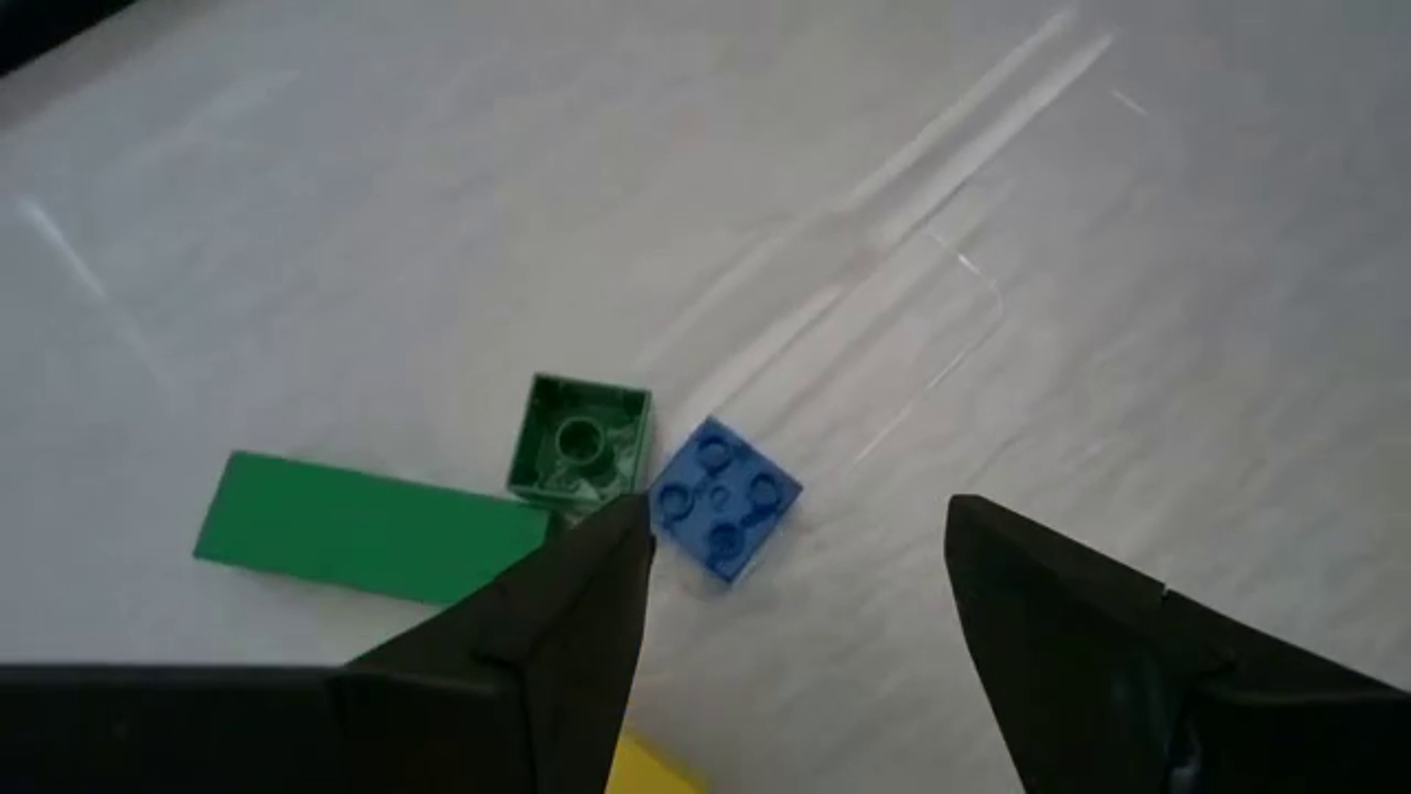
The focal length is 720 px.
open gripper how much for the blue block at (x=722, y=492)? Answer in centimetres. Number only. 3.2
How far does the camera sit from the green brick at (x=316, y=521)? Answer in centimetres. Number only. 18.8
